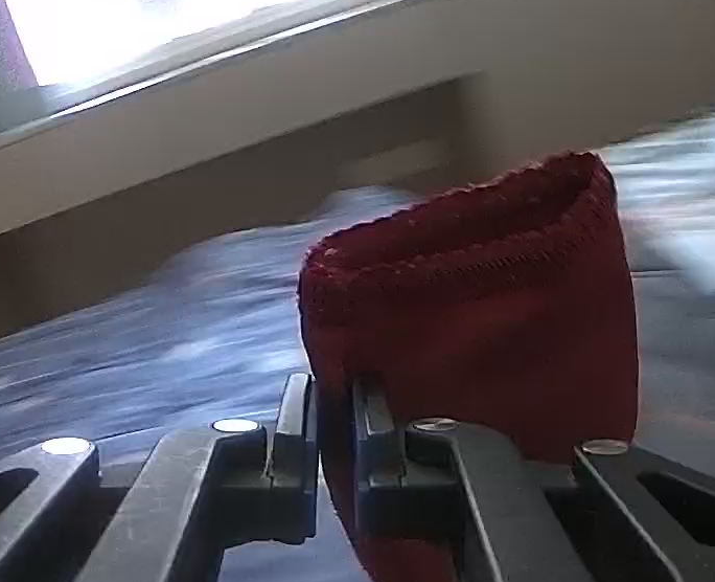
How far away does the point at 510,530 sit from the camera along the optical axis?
0.074 meters

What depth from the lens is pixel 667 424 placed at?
0.542m

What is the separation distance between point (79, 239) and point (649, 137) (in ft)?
4.472

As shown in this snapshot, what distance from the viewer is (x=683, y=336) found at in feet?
2.086

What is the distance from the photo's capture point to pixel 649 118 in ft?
5.683

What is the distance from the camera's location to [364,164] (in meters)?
1.809

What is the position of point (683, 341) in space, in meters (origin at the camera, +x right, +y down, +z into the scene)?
(0.279, 0.048, 0.632)

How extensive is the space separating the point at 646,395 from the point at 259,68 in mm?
1244

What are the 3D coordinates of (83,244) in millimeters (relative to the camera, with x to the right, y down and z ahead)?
(-681, -107, 1860)

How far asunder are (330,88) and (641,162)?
819 millimetres

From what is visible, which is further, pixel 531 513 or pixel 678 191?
pixel 678 191

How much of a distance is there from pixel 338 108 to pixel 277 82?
5.63 inches

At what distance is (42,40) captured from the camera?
201.9 cm

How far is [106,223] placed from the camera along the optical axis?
1.838 meters

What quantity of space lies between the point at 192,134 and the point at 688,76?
1.170m

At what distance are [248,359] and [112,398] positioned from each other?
17.6cm

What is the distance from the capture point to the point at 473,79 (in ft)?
5.458

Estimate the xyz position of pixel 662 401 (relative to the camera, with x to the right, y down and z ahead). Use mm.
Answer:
(234, 89, 569)

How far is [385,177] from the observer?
182.0 cm
